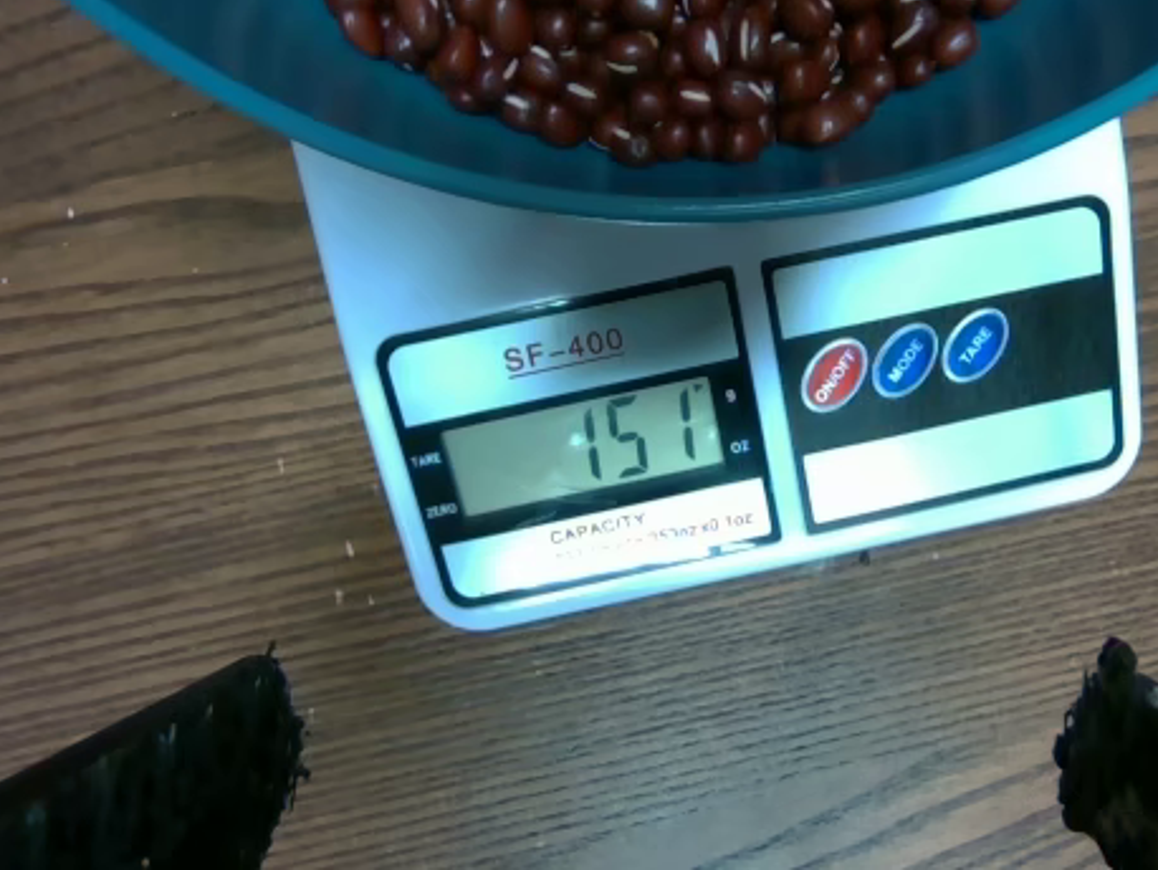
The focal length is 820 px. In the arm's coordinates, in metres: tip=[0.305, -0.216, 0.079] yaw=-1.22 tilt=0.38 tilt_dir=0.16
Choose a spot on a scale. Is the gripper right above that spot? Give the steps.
Scale: pixel (683, 405)
Where the gripper would land: (669, 553)
Error right in the picture ≈ 0.002 m
Error up in the picture ≈ 0.030 m
Picture right, in the arm's axes = (cos(yaw), sin(yaw)) = (cos(-1.22), sin(-1.22)) = (0.344, -0.939)
Picture up, in the arm's axes = (-sin(yaw), cos(yaw)) = (0.939, 0.344)
Move = error right × picture right + error up × picture up = 0.002 × (0.344, -0.939) + 0.030 × (0.939, 0.344) = (0.029, 0.008) m
New position = tip + move = (0.305, -0.216) + (0.029, 0.008) = (0.334, -0.208) m
Distance to move = √(0.029² + 0.008²) = 0.030 m
Lined up (within 0.02 m)? 0.030 ≥ 0.02, so no
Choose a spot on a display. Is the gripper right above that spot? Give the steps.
Display: pixel (623, 438)
Where the gripper would land: (669, 553)
Error right in the picture ≈ -0.009 m
Error up in the picture ≈ 0.024 m
Picture right, in the arm's axes = (cos(yaw), sin(yaw)) = (cos(-1.22), sin(-1.22)) = (0.344, -0.939)
Picture up, in the arm's axes = (-sin(yaw), cos(yaw)) = (0.939, 0.344)
Move = error right × picture right + error up × picture up = -0.009 × (0.344, -0.939) + 0.024 × (0.939, 0.344) = (0.019, 0.017) m
New position = tip + move = (0.305, -0.216) + (0.019, 0.017) = (0.324, -0.199) m
Distance to move = √(0.019² + 0.017²) = 0.025 m
Lined up (within 0.02 m)? 0.025 ≥ 0.02, so no
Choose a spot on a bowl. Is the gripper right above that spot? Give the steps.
Bowl: pixel (1116, 24)
Where the gripper would land: (669, 553)
Error right in the picture ≈ 0.048 m
Error up in the picture ≈ 0.078 m
Picture right, in the arm's axes = (cos(yaw), sin(yaw)) = (cos(-1.22), sin(-1.22)) = (0.344, -0.939)
Picture up, in the arm's axes = (-sin(yaw), cos(yaw)) = (0.939, 0.344)
Move = error right × picture right + error up × picture up = 0.048 × (0.344, -0.939) + 0.078 × (0.939, 0.344) = (0.090, -0.018) m
New position = tip + move = (0.305, -0.216) + (0.090, -0.018) = (0.395, -0.234) m
Distance to move = √(0.090² + (-0.018)²) = 0.092 m
Lined up (within 0.02 m)? 0.092 ≥ 0.02, so no
